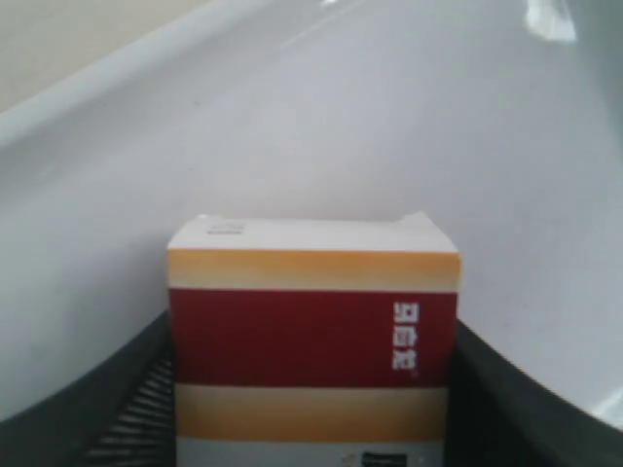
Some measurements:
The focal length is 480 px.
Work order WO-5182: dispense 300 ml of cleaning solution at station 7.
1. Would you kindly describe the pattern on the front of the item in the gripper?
It has horizontal bands, with a wide dark red one between two orange-tan ones.
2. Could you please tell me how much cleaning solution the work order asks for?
300 ml
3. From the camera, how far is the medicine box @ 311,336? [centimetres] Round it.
~9 centimeters
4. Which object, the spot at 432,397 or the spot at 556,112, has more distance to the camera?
The spot at 556,112
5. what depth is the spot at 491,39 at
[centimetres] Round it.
~14 centimeters
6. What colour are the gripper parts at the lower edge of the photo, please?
Black or dark grey.
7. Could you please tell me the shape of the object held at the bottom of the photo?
It is a rectangular box.
